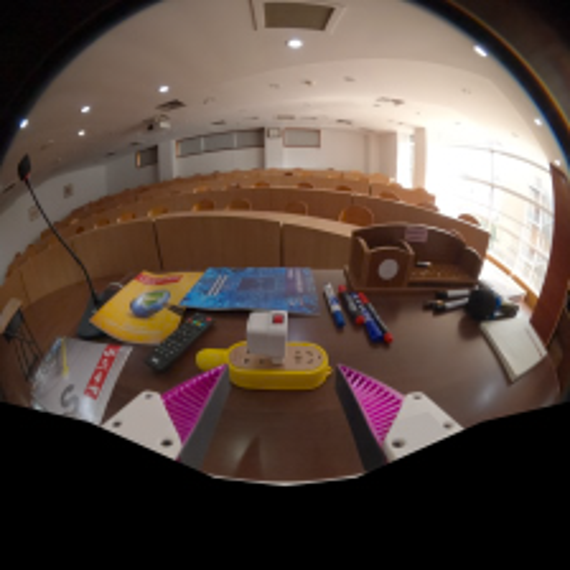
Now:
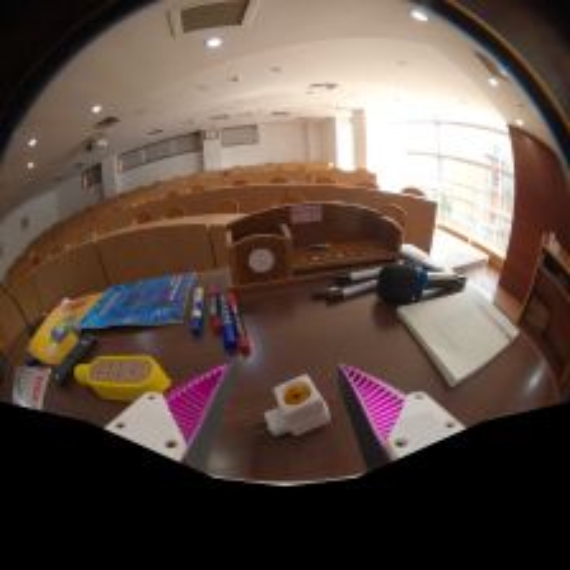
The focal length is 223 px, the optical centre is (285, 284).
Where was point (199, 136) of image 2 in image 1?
[262, 133]
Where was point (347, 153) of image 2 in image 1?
[406, 170]
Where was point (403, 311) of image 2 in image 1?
[485, 327]
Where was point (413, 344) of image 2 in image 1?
[491, 350]
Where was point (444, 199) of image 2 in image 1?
[493, 230]
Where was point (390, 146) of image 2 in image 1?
[448, 168]
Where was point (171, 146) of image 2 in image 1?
[233, 139]
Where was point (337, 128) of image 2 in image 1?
[398, 143]
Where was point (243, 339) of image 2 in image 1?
[387, 335]
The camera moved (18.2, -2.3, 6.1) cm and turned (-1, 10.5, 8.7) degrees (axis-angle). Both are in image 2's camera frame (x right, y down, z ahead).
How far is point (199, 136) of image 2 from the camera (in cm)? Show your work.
Match in image 1: (262, 133)
Lens distortion: too large to triangulate
Estimated depth ≈ 543.4 cm
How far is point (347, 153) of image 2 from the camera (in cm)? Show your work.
Match in image 1: (406, 170)
Lens distortion: too large to triangulate
Estimated depth ≈ 551.5 cm
